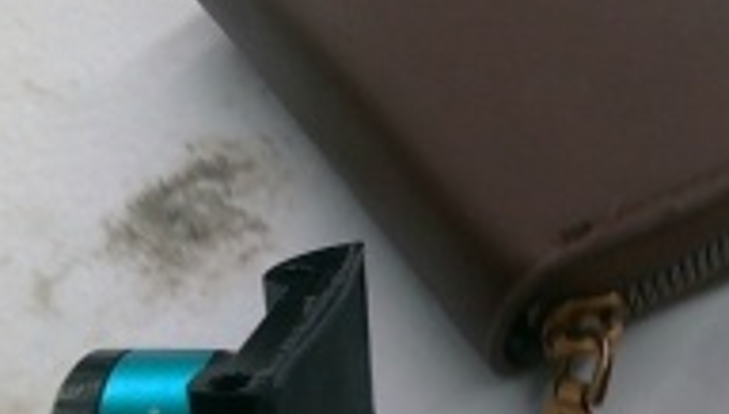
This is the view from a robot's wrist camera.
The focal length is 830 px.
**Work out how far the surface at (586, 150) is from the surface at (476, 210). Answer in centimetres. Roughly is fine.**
about 2 cm

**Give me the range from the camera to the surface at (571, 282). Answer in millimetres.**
about 106 mm

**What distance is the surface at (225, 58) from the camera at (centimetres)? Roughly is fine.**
about 17 cm

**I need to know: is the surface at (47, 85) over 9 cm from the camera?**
yep

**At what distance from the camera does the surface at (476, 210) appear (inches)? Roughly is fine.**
about 4 in

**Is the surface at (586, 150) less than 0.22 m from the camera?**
yep

